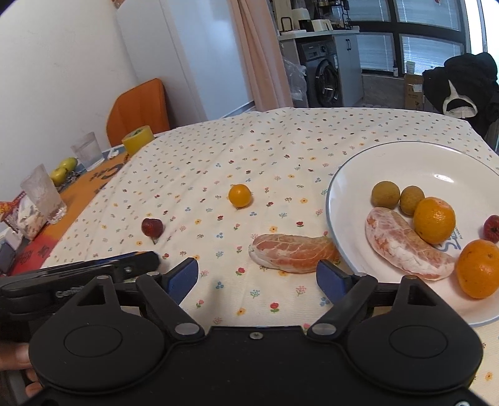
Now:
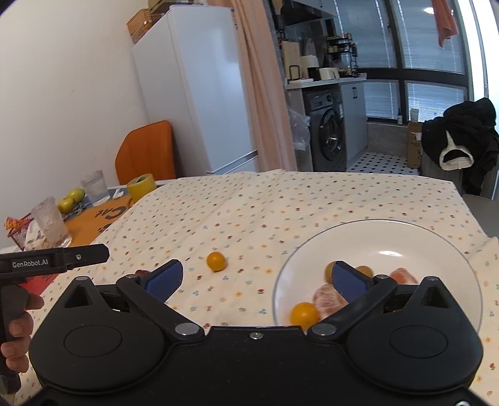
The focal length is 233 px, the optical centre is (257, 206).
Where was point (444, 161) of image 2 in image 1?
[448, 109]
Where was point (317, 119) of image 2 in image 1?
[312, 70]
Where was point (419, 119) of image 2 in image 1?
[415, 72]
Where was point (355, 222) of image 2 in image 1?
[390, 143]
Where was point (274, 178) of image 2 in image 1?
[284, 115]
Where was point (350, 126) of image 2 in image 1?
[345, 77]
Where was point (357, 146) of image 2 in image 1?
[353, 98]
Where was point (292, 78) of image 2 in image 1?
[285, 29]
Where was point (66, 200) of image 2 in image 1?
[58, 171]
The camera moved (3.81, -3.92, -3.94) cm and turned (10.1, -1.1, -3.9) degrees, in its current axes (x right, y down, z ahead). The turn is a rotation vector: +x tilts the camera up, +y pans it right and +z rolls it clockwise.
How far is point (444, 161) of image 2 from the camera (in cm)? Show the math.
Match in image 1: (448, 109)
Lens distortion: too large to triangulate
Depth ~ 78.2 cm
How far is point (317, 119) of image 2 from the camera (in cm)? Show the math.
Match in image 1: (312, 70)
Lens distortion: too large to triangulate
Depth ~ 160.5 cm
